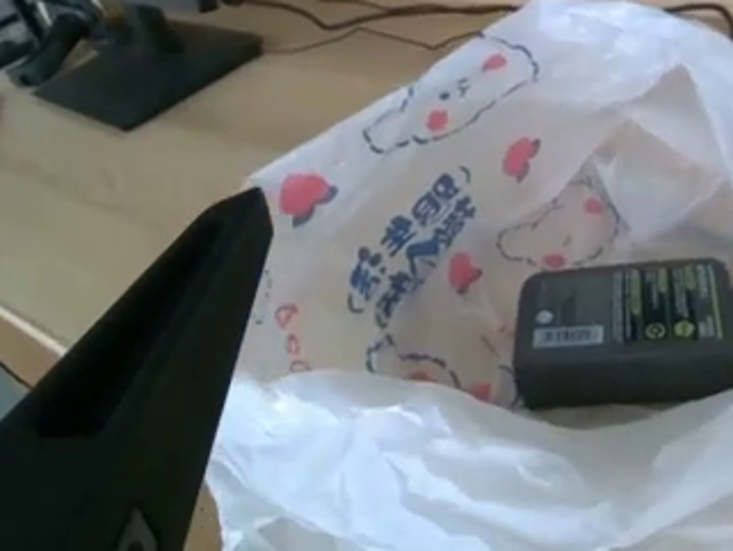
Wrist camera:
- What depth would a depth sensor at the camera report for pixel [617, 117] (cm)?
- 39.4 cm
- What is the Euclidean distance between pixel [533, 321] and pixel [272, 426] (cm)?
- 13.0 cm
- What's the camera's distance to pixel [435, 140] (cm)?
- 39.9 cm
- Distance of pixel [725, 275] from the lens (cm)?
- 31.7 cm
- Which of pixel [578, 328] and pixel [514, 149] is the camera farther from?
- Pixel [514, 149]
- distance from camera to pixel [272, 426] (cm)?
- 27.3 cm
